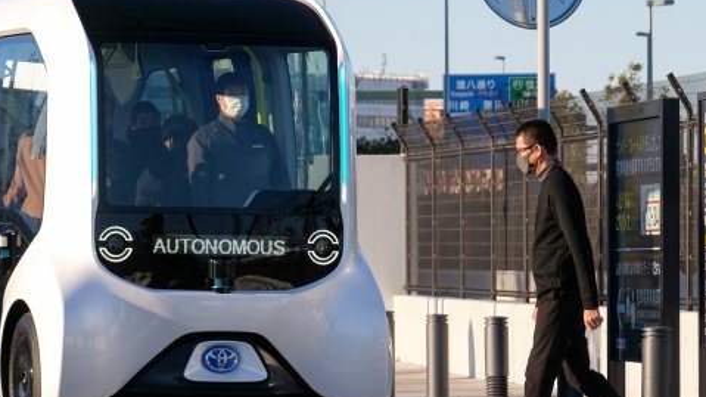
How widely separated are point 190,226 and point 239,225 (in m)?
0.31

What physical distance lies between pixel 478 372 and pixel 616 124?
28.9ft

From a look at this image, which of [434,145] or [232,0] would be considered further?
[434,145]

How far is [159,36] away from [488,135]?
10.7 metres

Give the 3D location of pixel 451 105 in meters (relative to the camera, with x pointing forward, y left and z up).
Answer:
(65.49, -2.62, 2.47)

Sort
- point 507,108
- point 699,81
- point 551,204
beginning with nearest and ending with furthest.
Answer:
point 551,204, point 699,81, point 507,108

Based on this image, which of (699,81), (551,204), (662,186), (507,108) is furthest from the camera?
(507,108)

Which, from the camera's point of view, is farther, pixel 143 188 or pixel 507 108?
pixel 507 108

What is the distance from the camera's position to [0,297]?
51.7ft

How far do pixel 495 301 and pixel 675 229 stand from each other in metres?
9.59

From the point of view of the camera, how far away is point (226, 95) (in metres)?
15.4

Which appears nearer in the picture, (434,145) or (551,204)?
(551,204)

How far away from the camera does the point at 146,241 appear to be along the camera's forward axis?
14948 millimetres

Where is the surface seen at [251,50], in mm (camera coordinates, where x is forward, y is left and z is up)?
(15583, 645, 934)

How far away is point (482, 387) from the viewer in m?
24.0

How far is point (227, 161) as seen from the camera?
15246 mm

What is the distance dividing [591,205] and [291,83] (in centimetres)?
778

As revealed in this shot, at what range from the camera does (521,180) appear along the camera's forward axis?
2487cm

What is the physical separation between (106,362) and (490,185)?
11.8 m

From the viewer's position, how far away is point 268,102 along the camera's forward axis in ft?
50.9

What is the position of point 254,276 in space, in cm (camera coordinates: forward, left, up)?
(1506, 61, -48)

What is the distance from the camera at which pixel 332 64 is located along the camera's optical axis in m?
15.7

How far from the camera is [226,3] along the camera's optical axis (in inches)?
619
